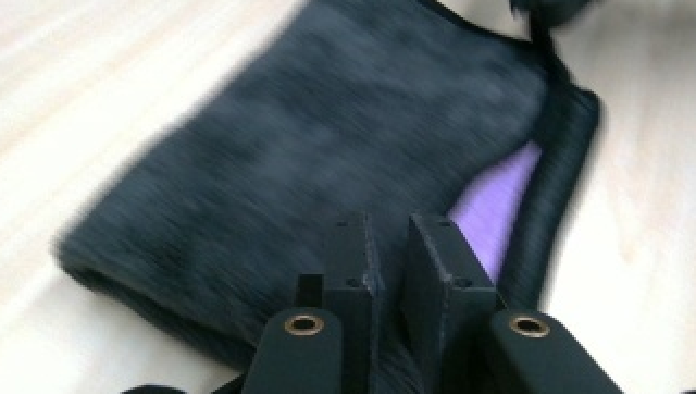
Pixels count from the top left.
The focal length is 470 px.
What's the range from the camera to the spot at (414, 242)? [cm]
~11.2 centimeters
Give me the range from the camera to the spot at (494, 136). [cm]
~21.8 centimeters
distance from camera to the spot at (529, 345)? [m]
~0.068 meters
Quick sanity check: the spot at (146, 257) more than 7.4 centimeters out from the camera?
yes
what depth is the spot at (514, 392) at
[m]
~0.062 meters
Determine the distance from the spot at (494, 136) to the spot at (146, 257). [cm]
~15.6 centimeters
